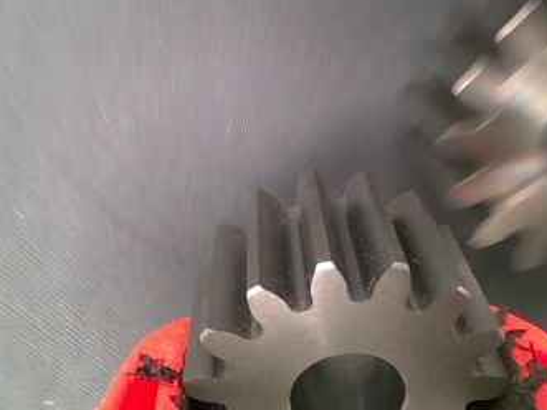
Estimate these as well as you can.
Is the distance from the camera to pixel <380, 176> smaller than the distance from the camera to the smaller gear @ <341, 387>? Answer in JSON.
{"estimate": false}
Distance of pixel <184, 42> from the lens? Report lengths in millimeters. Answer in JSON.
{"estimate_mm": 122}
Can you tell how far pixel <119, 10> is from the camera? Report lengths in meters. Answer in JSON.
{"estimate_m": 0.119}
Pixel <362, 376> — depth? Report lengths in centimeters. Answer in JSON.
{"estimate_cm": 9.0}
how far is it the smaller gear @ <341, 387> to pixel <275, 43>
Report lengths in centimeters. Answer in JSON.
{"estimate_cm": 6.6}
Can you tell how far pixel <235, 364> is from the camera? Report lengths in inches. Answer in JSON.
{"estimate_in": 3.1}
